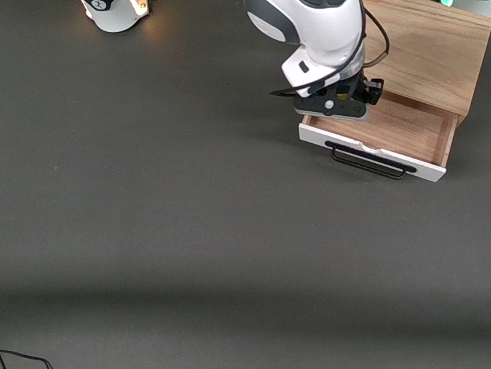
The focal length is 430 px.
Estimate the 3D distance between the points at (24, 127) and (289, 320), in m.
0.864
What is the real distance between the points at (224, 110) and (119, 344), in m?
0.615
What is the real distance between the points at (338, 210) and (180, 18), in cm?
72.5
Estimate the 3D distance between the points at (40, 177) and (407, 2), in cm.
101.0
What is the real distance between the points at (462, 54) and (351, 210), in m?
0.434
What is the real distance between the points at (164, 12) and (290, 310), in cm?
90.5
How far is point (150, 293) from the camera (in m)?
1.007
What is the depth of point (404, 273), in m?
1.000
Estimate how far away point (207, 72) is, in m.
1.212
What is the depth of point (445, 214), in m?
1.042
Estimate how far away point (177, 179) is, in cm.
110.3
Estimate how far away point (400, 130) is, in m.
0.987
